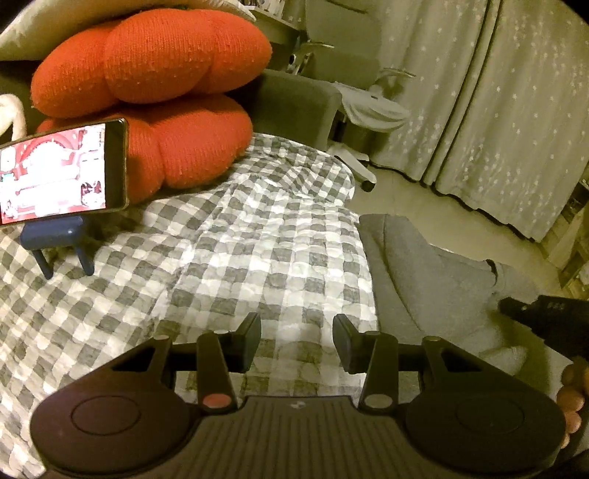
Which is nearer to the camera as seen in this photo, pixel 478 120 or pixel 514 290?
pixel 514 290

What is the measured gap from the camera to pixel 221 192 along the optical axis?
1.054ft

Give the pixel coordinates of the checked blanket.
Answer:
[239, 250]

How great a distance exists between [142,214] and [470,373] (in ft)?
0.998

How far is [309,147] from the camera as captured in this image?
1.538 feet

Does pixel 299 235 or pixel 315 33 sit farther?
pixel 315 33

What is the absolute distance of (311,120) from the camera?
0.451 meters

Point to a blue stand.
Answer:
[55,239]

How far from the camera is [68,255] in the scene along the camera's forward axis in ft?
0.668

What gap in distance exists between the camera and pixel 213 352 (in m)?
0.082

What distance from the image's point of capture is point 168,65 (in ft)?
0.661

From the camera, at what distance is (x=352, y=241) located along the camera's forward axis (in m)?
0.295

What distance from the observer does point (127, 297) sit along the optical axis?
194 mm

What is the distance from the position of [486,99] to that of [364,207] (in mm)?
1101

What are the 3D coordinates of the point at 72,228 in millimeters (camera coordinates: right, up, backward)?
(-182, 23, -167)

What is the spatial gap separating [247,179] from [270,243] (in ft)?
0.423

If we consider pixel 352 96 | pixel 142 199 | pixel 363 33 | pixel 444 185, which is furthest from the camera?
pixel 444 185

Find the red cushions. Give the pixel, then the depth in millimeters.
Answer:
[154, 62], 191 millimeters

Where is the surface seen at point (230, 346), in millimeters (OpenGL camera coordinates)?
(-24, -33, -96)

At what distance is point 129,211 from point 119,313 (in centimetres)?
12.7
